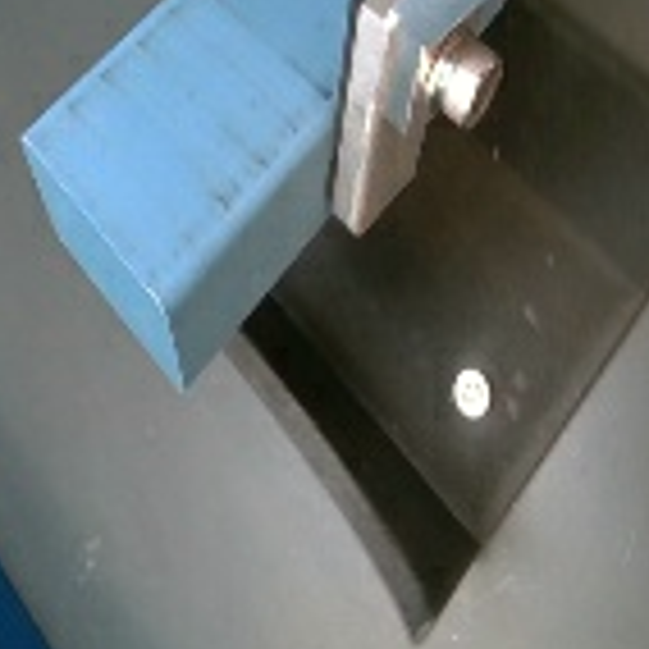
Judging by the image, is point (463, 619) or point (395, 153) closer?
point (395, 153)

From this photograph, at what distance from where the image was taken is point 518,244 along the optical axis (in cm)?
21.7

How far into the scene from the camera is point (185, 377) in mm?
132

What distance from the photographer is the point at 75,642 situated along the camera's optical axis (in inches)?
10.65

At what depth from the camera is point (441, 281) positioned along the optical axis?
8.80 inches

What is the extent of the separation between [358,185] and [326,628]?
0.14 metres

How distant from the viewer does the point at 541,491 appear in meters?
0.22

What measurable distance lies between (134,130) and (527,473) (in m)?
0.14

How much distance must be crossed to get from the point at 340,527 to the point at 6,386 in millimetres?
148

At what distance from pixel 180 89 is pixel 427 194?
0.11 metres

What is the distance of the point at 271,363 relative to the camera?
0.627ft

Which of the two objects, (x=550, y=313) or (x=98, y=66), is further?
(x=550, y=313)

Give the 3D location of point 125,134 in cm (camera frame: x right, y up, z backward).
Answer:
(-3.7, 2.6, -12.7)

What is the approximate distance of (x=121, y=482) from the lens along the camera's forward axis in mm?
267

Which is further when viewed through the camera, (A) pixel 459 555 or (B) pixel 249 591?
(B) pixel 249 591

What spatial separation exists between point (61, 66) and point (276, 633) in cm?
18.8

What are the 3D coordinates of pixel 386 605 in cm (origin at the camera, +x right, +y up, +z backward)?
(1.8, -6.5, -23.3)

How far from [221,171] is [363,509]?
75 mm

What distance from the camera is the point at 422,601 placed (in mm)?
157

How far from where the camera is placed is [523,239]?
216mm

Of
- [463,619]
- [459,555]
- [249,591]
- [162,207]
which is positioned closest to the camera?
[162,207]

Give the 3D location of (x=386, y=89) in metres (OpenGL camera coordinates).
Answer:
(0.010, 0.029, -0.116)

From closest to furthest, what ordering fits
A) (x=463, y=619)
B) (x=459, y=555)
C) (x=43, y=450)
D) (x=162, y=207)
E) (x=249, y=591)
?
(x=162, y=207) → (x=459, y=555) → (x=463, y=619) → (x=249, y=591) → (x=43, y=450)
